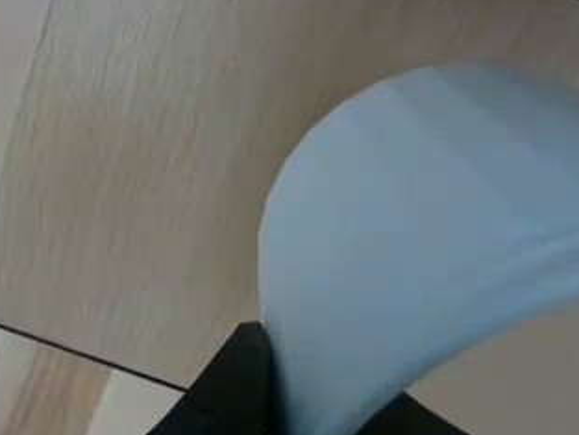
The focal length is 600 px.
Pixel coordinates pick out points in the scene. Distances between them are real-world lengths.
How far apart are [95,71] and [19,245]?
0.05 metres

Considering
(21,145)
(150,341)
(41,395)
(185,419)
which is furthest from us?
(41,395)

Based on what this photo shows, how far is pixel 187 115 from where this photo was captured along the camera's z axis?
0.16 meters

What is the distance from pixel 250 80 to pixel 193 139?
22mm

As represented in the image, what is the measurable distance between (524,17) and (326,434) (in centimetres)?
13.7

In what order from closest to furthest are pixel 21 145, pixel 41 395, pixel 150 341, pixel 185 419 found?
pixel 185 419 < pixel 21 145 < pixel 150 341 < pixel 41 395

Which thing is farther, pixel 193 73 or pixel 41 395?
pixel 41 395

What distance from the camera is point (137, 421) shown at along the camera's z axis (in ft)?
0.80

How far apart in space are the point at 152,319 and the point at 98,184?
4.1cm

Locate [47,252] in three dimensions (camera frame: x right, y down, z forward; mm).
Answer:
(-66, 9, 156)

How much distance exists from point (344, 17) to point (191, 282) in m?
0.08

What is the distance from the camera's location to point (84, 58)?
14.6 centimetres

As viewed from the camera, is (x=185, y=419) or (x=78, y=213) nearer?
(x=185, y=419)

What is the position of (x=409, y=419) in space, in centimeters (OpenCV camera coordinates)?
(1.3, 2.3, 6.9)

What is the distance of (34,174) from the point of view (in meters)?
0.15

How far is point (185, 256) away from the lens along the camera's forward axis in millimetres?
167

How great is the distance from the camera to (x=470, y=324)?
6.7cm

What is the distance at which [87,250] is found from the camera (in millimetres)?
159

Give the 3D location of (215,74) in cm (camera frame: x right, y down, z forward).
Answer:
(-2.0, -3.8, 15.9)

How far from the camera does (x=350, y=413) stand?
0.229 ft

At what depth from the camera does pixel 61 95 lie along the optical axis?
0.15m
